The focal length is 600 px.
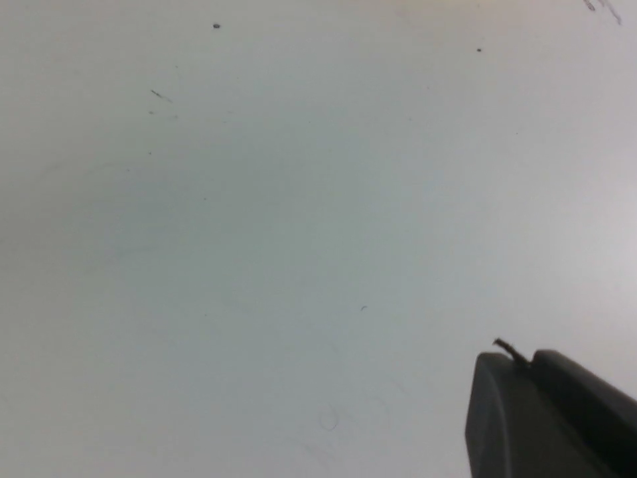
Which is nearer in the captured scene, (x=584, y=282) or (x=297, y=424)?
(x=297, y=424)

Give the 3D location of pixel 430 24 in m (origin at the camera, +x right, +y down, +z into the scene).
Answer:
(0.077, -0.147, 0.420)

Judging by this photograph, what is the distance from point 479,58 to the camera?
0.418 metres

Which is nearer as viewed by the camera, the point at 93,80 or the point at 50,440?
the point at 50,440

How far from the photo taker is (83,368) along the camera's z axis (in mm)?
313

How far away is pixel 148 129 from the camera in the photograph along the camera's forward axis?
360 millimetres

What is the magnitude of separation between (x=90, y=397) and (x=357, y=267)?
165 mm

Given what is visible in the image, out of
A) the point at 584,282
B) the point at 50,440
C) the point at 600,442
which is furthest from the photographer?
the point at 584,282

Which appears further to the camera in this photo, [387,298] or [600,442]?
[387,298]

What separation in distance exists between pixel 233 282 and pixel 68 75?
0.536 feet

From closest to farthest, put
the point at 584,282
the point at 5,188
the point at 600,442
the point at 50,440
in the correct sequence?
1. the point at 600,442
2. the point at 50,440
3. the point at 5,188
4. the point at 584,282

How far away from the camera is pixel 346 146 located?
38.0 centimetres

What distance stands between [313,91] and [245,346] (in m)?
0.169

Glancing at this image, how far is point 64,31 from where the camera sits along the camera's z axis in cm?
36.8

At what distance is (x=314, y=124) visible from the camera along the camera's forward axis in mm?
381

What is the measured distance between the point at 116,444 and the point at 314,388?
10.8cm

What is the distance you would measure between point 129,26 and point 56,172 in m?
0.107

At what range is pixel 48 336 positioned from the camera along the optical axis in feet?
1.032

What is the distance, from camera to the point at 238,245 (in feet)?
1.143

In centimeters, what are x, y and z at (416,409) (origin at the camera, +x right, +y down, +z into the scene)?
(5.5, 9.6, 33.9)

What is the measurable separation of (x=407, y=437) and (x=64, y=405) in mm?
185

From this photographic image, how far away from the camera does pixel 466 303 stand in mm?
363

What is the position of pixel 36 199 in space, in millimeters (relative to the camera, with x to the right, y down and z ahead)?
(-160, -22, 335)
